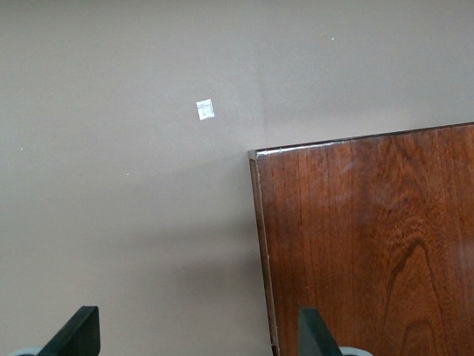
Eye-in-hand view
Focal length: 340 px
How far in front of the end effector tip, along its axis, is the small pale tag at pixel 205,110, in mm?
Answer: 397
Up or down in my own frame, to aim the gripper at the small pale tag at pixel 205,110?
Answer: up
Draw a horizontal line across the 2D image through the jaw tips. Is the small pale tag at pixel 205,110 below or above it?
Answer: above
